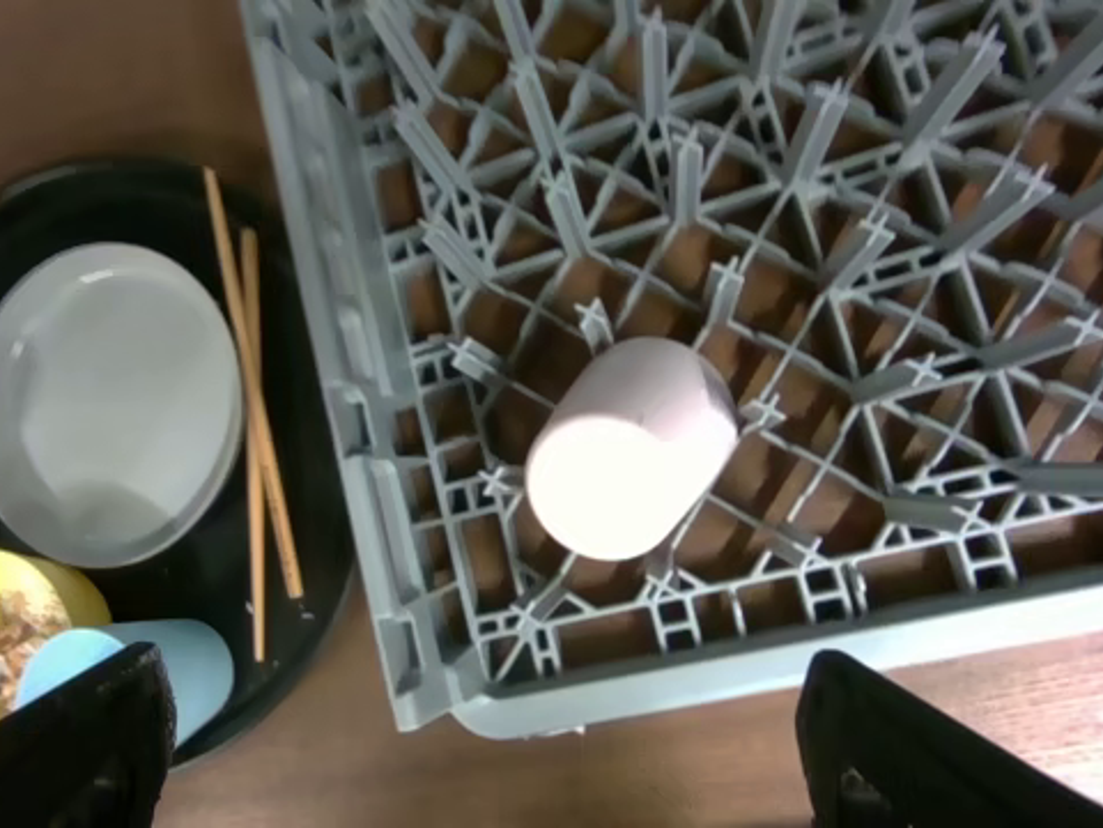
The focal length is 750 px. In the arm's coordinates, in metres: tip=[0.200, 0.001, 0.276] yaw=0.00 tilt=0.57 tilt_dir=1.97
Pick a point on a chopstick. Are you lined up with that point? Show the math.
Chopstick: at (263, 449)
Spot straight below the gripper: (597, 554)
Error right in the picture ≈ -0.188 m
Error up in the picture ≈ 0.043 m
Picture right, in the arm's axes = (cos(yaw), sin(yaw)) = (cos(0.00), sin(0.00)) = (1.000, 0.000)
Picture up, in the arm's axes = (-sin(yaw), cos(yaw)) = (0.000, 1.000)
Move = error right × picture right + error up × picture up = -0.188 × (1.000, 0.000) + 0.043 × (0.000, 1.000) = (-0.188, 0.043) m
New position = tip + move = (0.200, 0.001) + (-0.188, 0.043) = (0.012, 0.044) m
Length of the move = √((-0.188)² + 0.043²) = 0.193 m
Lined up (within 0.02 m)? 0.193 ≥ 0.02, so no
